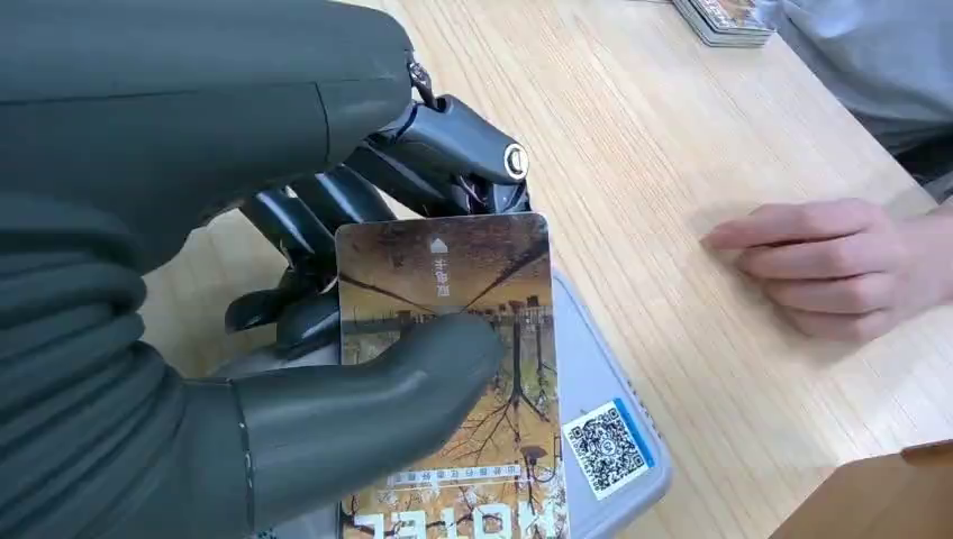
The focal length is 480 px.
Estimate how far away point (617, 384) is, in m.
0.15
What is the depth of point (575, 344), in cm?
15.4
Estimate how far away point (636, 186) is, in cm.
25.5
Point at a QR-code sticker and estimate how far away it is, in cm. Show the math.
Pixel: (613, 450)
Edges: (589, 413), (624, 483)
Apparent size = √((624 − 589)² + (483 − 413)²) = 78 px
True size ≈ 2.1 cm
Distance = focal length × true size / apparent size = 480 × 2.1 / 78 = 12.9 cm
